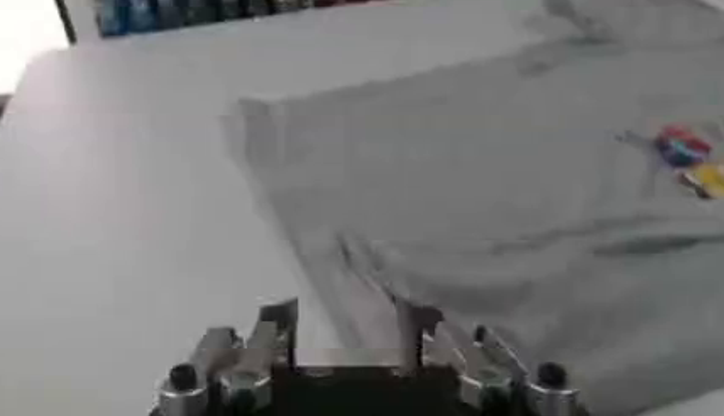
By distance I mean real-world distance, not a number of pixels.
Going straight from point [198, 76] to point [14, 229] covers 9.1 inches.
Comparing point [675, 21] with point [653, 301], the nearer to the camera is point [653, 301].
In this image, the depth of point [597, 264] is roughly 13.0 inches.
